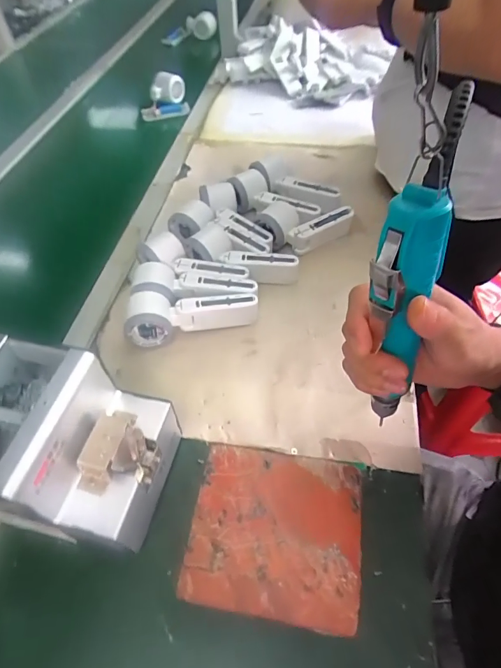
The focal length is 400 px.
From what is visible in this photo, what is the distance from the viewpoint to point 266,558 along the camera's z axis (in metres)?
0.34

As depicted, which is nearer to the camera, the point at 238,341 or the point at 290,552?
the point at 290,552

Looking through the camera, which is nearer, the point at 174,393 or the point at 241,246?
the point at 174,393

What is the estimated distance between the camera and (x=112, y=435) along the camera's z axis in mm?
337

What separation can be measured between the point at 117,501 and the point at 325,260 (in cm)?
42.2

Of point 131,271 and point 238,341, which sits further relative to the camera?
point 131,271

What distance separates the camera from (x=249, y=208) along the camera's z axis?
2.164 ft

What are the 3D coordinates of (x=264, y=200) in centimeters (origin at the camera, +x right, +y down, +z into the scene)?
(2.2, -20.7, 62.4)

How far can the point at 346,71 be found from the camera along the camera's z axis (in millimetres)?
953

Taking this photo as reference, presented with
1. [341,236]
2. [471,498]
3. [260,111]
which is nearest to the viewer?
[471,498]

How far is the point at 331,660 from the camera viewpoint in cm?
32.6

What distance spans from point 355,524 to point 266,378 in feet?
0.61

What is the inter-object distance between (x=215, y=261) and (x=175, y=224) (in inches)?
4.05

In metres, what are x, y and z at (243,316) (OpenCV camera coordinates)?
(-0.008, -0.022, 0.509)

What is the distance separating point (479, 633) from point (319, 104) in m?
0.93

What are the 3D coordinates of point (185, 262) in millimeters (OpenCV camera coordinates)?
(-87, -95, 541)

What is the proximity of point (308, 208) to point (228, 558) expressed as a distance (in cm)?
47.7

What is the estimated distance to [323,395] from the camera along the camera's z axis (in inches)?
18.12

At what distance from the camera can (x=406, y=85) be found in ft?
1.90

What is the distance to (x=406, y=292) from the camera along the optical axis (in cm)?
24.5

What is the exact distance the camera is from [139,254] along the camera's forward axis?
575 mm

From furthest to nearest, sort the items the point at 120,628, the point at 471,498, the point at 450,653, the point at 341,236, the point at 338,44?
the point at 338,44, the point at 341,236, the point at 471,498, the point at 450,653, the point at 120,628

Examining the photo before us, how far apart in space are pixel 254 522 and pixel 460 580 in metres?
0.25
